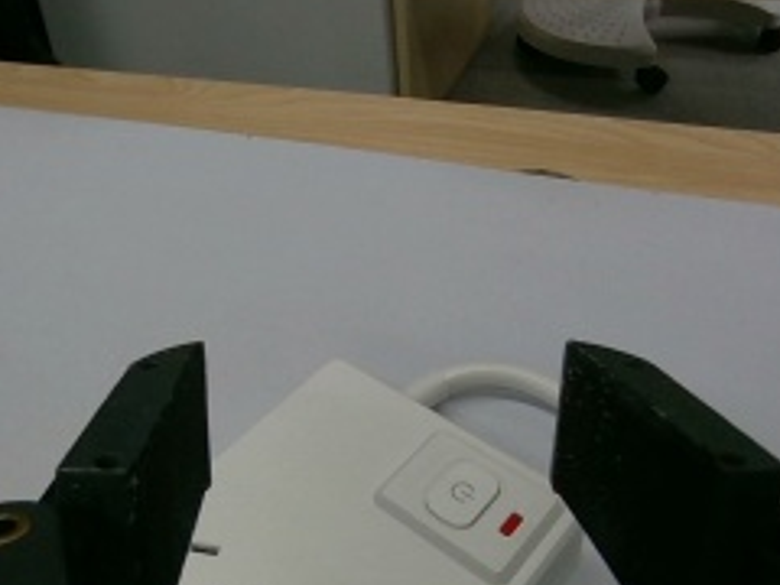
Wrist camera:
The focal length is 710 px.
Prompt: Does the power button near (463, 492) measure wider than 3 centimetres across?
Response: no

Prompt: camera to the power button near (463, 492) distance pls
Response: approx. 17.3 centimetres

